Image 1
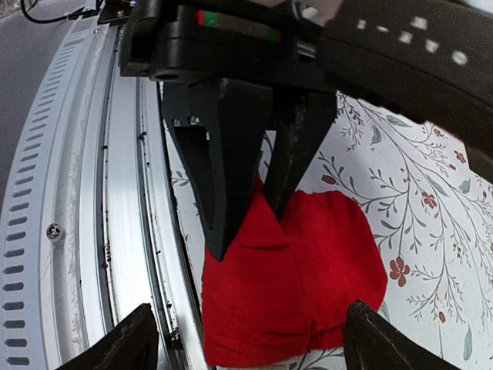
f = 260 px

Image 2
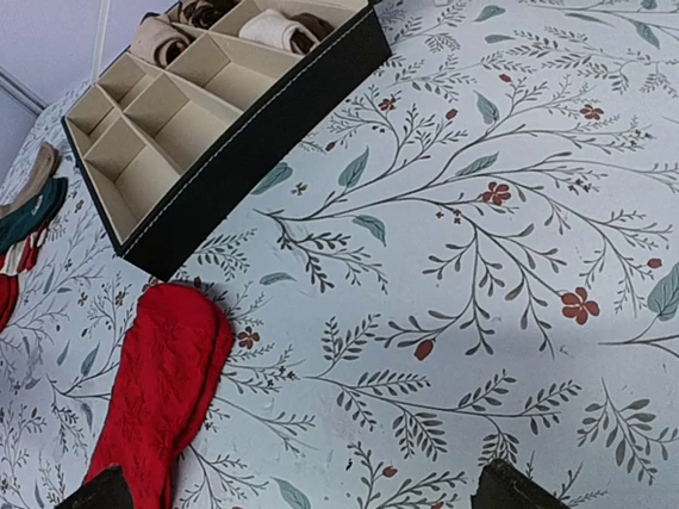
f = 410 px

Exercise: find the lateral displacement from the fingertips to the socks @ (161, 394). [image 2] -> Left: 85mm
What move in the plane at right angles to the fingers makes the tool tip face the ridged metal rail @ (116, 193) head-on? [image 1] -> Left: 83mm; up: 17mm
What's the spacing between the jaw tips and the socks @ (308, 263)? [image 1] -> About 49mm
